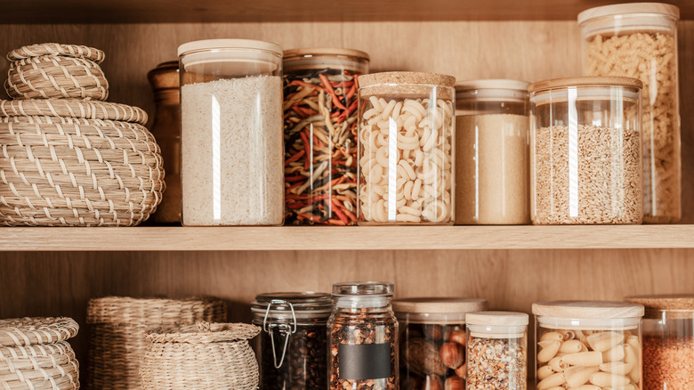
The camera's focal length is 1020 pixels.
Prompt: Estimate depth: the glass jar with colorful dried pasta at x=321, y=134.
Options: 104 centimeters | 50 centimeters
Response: 104 centimeters

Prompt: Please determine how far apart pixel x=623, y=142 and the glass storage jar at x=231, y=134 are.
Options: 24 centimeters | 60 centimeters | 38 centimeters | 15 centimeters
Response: 38 centimeters

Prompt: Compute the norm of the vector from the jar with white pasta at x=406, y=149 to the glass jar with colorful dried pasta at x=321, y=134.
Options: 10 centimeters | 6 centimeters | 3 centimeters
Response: 10 centimeters

